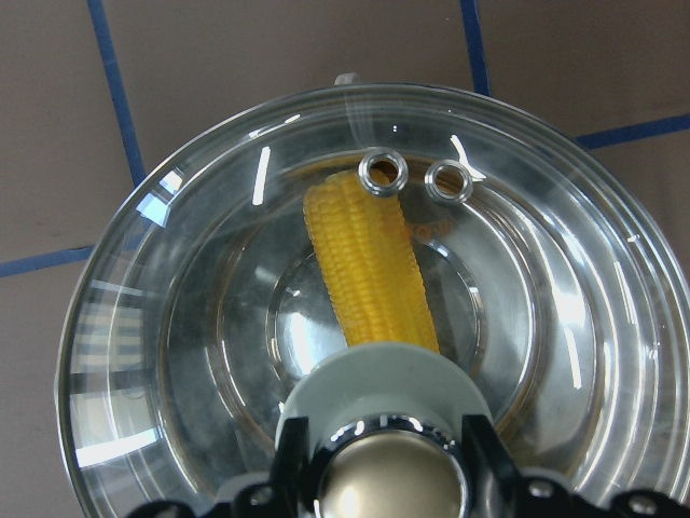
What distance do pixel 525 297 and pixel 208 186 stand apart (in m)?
0.164

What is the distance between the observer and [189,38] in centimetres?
33.1

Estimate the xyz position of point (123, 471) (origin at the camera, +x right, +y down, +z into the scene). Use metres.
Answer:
(-0.094, 0.089, 0.204)

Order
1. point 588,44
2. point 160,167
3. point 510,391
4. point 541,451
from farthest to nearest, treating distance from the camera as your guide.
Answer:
point 588,44, point 510,391, point 541,451, point 160,167

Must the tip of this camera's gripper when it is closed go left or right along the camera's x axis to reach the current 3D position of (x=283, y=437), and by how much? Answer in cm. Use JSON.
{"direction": "left", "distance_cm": 3.0}

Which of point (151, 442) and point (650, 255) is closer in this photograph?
point (650, 255)

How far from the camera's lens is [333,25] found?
1.067ft

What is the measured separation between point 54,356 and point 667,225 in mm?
443

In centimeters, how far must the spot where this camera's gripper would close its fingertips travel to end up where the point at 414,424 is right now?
3.0

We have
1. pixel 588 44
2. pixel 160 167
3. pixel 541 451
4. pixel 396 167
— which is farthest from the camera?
pixel 588 44

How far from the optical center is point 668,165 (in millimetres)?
327

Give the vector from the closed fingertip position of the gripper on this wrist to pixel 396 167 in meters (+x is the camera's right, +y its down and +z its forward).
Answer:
(0.008, -0.097, 0.052)

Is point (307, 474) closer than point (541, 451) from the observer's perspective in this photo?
Yes

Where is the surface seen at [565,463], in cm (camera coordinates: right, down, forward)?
(9.9, 9.6, 23.0)

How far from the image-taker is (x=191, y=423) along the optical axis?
23.9 centimetres

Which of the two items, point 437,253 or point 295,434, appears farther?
point 437,253

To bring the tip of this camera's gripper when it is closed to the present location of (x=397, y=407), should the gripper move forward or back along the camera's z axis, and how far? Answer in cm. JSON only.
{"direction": "back", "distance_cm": 1.9}

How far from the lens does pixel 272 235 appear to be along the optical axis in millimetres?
253

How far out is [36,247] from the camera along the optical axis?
0.356 m

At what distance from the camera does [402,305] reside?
0.256 metres

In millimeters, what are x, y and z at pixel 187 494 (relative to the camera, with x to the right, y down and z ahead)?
(-74, 108, 225)

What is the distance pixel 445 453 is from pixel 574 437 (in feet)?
0.433

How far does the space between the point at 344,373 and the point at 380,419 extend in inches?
0.86

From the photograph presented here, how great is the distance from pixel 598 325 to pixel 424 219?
9.7cm

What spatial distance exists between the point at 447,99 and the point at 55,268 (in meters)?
0.309

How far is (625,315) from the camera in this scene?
0.680 ft

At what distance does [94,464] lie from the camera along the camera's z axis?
7.67 inches
